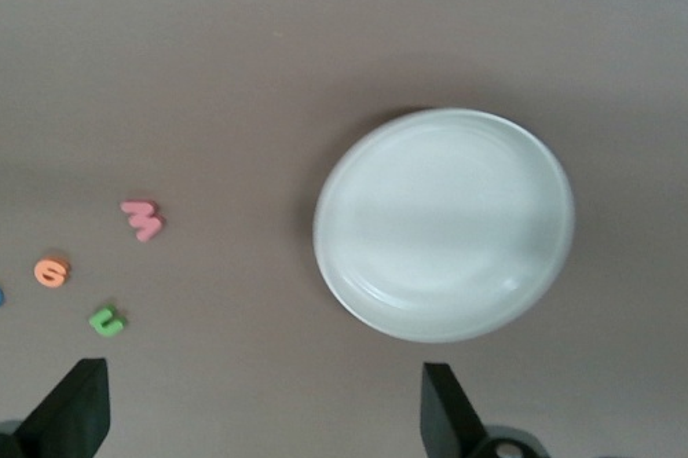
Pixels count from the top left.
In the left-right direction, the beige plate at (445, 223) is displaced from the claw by 5.0 inches right.
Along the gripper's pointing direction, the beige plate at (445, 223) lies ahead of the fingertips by 10.6 inches.
